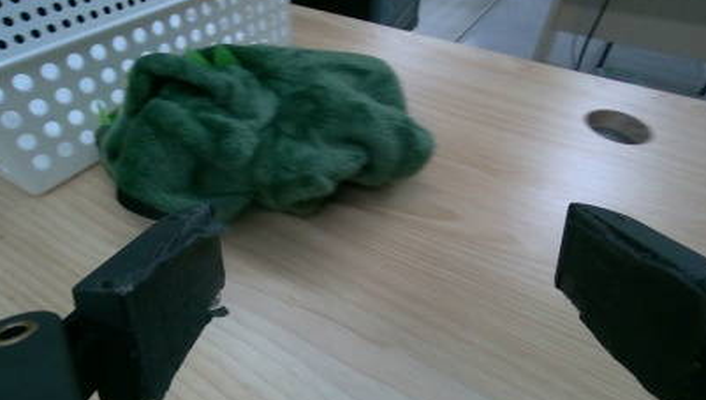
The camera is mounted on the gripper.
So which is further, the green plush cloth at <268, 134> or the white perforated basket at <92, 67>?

white perforated basket

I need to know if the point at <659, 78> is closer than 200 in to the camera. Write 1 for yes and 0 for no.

1

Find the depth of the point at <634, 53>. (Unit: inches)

76.9

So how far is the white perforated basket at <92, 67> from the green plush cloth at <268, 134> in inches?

5.5

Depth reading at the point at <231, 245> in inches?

8.7

